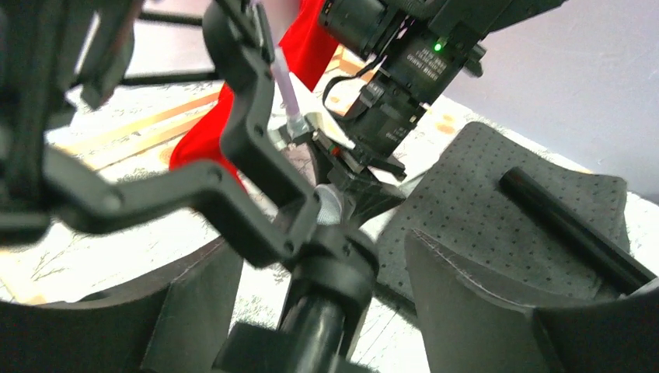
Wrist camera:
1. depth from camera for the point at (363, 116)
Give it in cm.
28.6
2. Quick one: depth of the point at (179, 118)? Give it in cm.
44.3
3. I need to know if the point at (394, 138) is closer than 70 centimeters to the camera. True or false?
True.
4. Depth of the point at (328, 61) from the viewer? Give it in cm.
35.9
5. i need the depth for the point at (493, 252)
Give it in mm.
370
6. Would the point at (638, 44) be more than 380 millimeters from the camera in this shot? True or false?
True.
